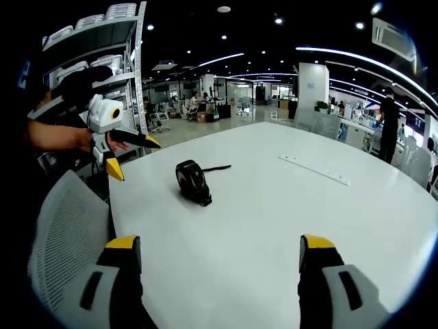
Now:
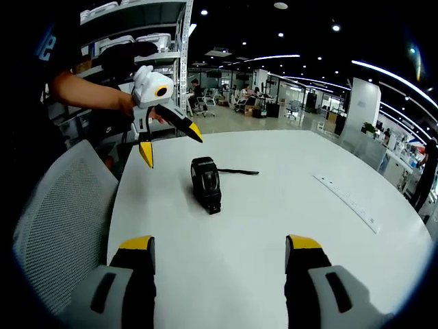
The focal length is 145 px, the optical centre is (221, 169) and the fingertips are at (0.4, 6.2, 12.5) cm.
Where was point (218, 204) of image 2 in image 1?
[209, 196]
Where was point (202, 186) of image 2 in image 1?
[192, 184]
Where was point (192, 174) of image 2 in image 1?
[179, 177]
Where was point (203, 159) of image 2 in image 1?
[186, 162]
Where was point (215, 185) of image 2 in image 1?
[203, 181]
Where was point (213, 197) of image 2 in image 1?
[203, 191]
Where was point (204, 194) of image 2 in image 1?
[194, 190]
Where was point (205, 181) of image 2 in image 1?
[194, 179]
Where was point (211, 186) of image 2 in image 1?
[199, 182]
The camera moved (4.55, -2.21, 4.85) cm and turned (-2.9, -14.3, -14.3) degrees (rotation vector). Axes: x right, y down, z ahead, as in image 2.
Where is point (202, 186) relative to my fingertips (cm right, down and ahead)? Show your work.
Same point in image 1: (192, 184)
Lens distortion: small
Corrected for the turn = (192, 184) rotated by (2.9, 14.3, 14.3) degrees = (226, 173)
Parallax in x = 226 - 202 = 24 px
Pixels from centre = 226 - 221 = 5 px
Depth = (focal length · move right - pixels from centre · move ahead) / parallax = (145 · 4.55 - 5 · 4.85) / 24 = (659.75 - 24.25) / 24 = 635.5 / 24 = 26.5 cm
Right of the camera ≈ -3.6 cm
Down from the camera ≈ 3.2 cm
Offset = (right, down, depth) - fingertips = (-3.6, 3.2, 26.5) - (0.4, 6.2, 12.5) = (-4.0, -3.0, 14.0) cm
Is that point where the fingertips would close? no
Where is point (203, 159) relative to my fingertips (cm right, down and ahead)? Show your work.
Same point in image 1: (186, 162)
Lens distortion: small
Corrected for the turn = (186, 162) rotated by (2.9, 14.3, 14.3) degrees = (226, 151)
Parallax in x = 226 - 203 = 23 px
Pixels from centre = 226 - 221 = 5 px
Depth = (focal length · move right - pixels from centre · move ahead) / parallax = (145 · 4.55 - 5 · 4.85) / 23 = (659.75 - 24.25) / 23 = 635.5 / 23 = 27.6 cm
Right of the camera = (x - centre x) · depth / focal length = (203 - 221) · 27.6 / 145 = -3.4 cm
Down from the camera = (y - centre y) · depth / focal length = (159 - 169) · 27.6 / 145 = -1.9 cm
Offset = (right, down, depth) - fingertips = (-3.4, -1.9, 27.6) - (0.4, 6.2, 12.5) = (-3.8, -8.1, 15.1) cm
Is that point where the fingertips would close? no
